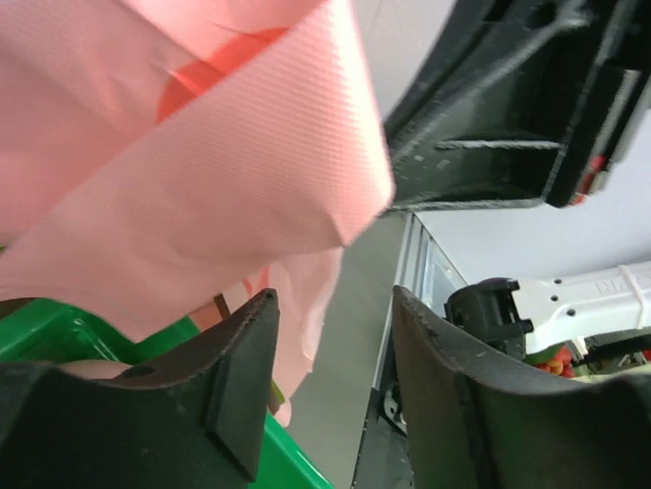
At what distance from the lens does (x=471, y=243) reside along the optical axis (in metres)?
0.744

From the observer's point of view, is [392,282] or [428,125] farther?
[392,282]

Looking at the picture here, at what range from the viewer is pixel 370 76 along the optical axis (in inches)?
23.93

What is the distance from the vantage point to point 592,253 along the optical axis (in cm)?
68.9

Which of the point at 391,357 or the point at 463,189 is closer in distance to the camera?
the point at 463,189

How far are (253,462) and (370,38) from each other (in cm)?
59.8

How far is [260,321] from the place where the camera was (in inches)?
4.55

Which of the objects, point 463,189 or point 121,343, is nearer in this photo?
point 463,189

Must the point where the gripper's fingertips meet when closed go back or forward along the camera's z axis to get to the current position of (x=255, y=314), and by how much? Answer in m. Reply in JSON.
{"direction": "back", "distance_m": 0.035}

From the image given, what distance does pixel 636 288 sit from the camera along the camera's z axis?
1.225 ft

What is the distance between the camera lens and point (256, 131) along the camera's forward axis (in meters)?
0.091

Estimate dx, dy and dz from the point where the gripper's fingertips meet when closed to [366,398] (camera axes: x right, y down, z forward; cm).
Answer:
(3.6, 14.1, 26.4)

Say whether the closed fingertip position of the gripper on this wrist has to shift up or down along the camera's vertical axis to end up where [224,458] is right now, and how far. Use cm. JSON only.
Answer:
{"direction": "down", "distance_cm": 2.4}

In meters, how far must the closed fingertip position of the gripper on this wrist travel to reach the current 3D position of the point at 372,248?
0.417

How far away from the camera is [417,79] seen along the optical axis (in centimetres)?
13.4

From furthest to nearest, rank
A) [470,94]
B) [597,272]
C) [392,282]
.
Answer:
[392,282] > [597,272] > [470,94]

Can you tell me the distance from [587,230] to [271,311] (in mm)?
707

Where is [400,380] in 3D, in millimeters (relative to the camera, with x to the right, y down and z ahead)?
(22, 43, 127)

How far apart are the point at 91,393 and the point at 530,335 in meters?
0.416

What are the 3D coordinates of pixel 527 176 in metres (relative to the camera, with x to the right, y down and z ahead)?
(0.076, -0.026, 0.152)

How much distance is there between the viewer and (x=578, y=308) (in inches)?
15.02

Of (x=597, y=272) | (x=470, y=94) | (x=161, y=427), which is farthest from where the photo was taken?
(x=597, y=272)

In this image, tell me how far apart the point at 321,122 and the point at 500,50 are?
7.0 centimetres

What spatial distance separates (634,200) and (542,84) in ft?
2.066

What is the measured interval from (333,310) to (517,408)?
38.7 cm

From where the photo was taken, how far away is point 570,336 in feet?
1.274

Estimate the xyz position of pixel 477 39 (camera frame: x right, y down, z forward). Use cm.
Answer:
(4.8, -6.8, 13.0)
